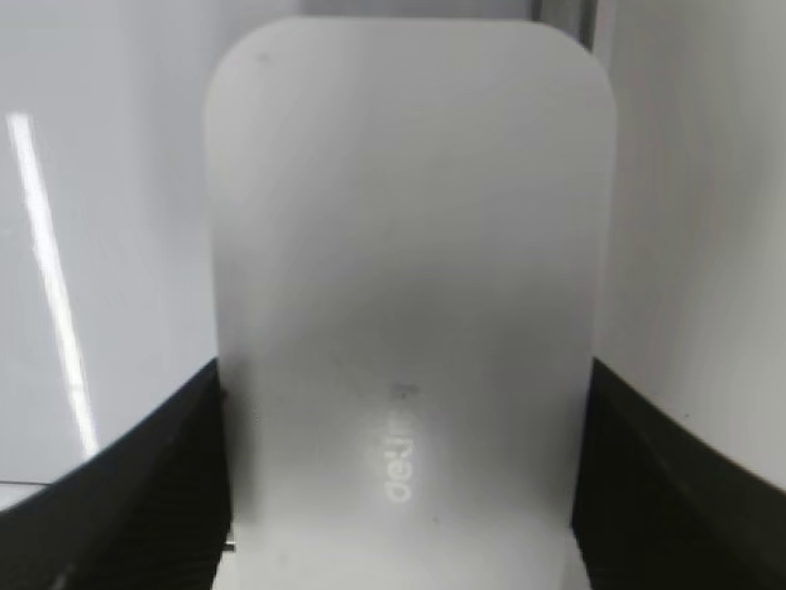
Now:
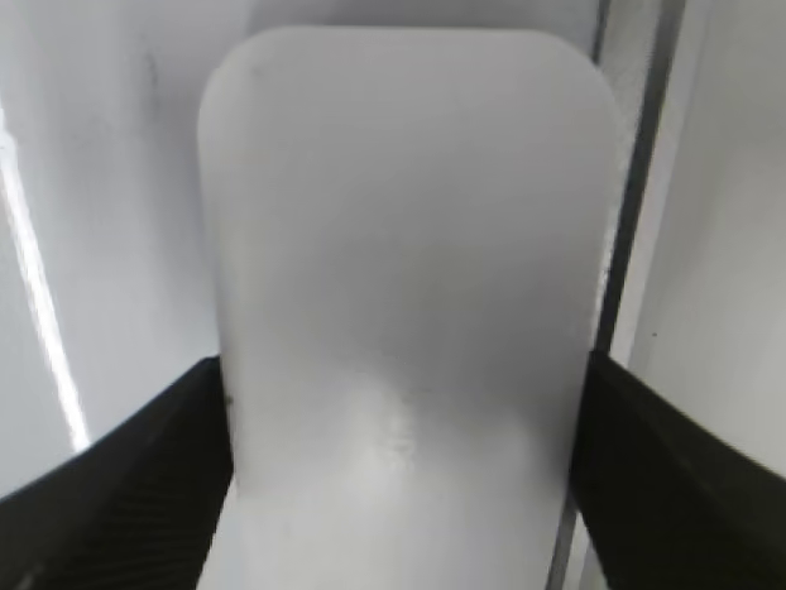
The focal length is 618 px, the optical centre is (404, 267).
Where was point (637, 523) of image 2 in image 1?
on the gripper
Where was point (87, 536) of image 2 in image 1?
on the gripper
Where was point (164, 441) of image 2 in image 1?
on the gripper
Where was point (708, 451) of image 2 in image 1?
on the gripper
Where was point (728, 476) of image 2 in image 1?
on the gripper
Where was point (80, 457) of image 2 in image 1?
on the gripper
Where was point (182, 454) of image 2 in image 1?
on the gripper
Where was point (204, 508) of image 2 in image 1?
on the gripper
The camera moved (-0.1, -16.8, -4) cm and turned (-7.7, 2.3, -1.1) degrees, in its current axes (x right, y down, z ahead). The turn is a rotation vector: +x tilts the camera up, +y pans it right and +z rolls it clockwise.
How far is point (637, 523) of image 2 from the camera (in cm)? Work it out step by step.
In image 1: it moves with the camera, so can't triangulate
Estimated depth ≈ 9.0 cm
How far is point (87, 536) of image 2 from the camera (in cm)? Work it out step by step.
In image 1: it moves with the camera, so can't triangulate
Estimated depth ≈ 6.7 cm
